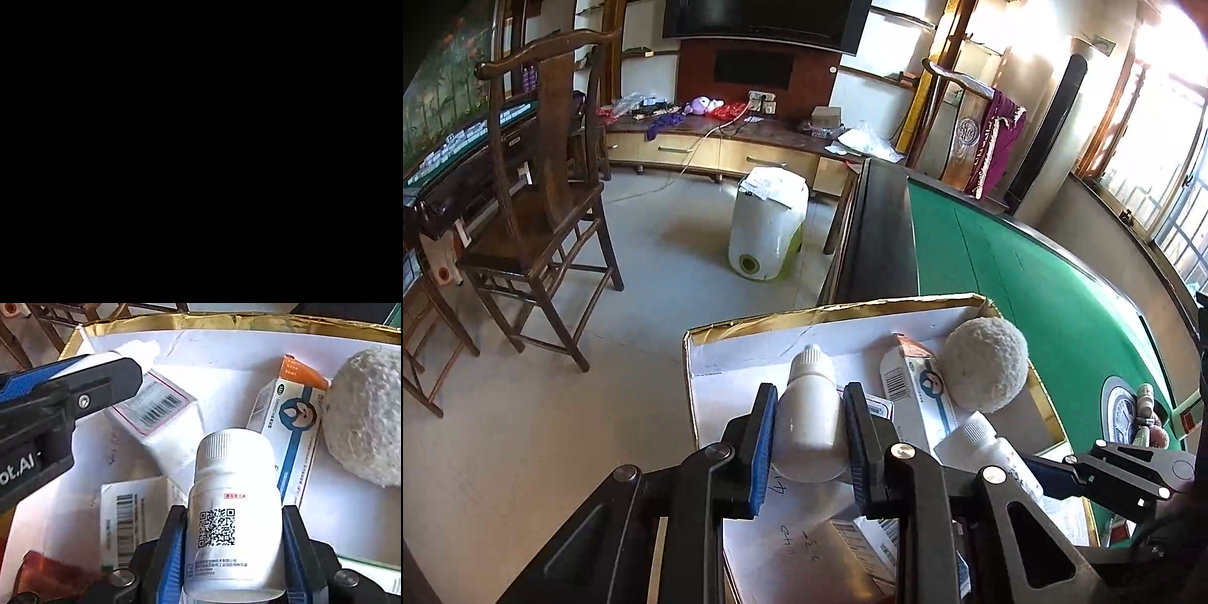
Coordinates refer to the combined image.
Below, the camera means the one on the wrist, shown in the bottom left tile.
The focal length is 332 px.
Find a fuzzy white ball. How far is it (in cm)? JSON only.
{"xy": [390, 417], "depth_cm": 12.4}
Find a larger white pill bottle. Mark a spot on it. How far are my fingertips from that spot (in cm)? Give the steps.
Where the fingertips would meet: pixel (233, 525), depth ≈ 12.9 cm
Larger white pill bottle: pixel (232, 504), depth ≈ 10.0 cm
Ahead = object depth − fingertip depth = 10.0 − 12.9 = -2.9 cm
Right of the fingertips ≈ -0.1 cm
Down from the fingertips ≈ -1.5 cm
Straight-line distance = √(ahead² + right² + down²) = √((-2.9)² + (-0.1)² + (-1.5)²) = 3.3 cm
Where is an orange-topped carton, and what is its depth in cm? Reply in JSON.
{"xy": [290, 404], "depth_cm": 17.3}
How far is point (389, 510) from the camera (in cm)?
15.0
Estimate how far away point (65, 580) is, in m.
0.125
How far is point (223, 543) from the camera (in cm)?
9.2
